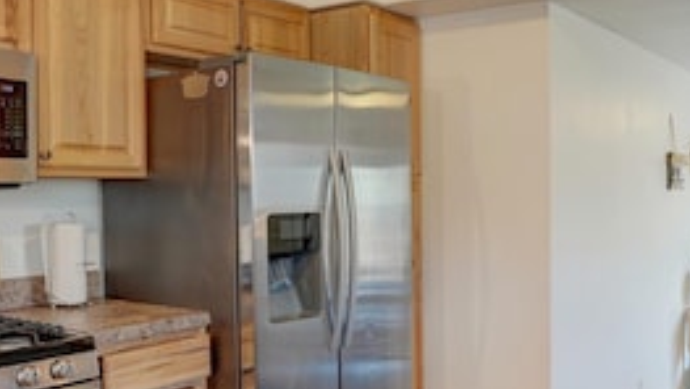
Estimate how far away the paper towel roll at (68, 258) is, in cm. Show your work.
Opposite edges: (63, 221), (68, 306)
True size ≈ 30.5 cm
Apparent size = √((68 - 63)² + (306 - 221)²) = 85 px
Focal length ≈ 790 px
Depth = focal length · true size / apparent size = 790 · 30.5 / 85 = 283.5 cm
